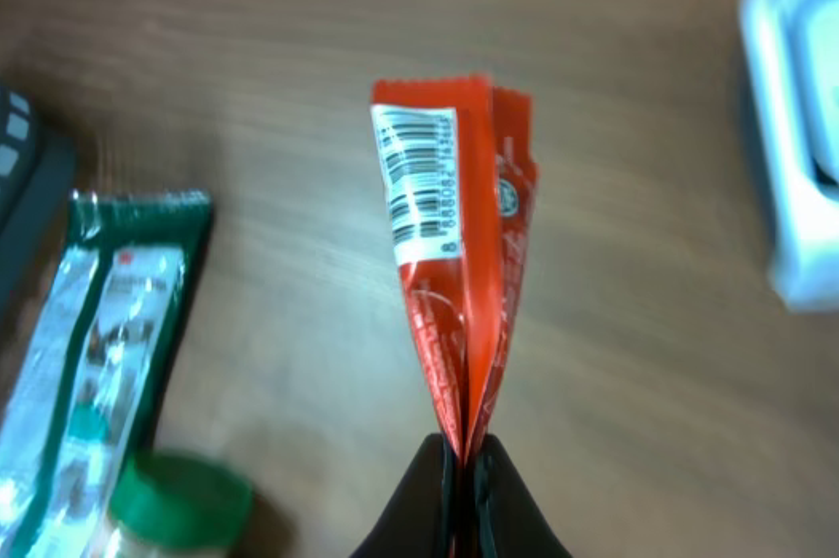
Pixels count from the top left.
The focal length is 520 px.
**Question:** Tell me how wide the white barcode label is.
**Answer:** It measures about 1.3 centimetres.

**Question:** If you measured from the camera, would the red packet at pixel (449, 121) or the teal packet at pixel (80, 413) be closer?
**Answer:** The red packet, I think.

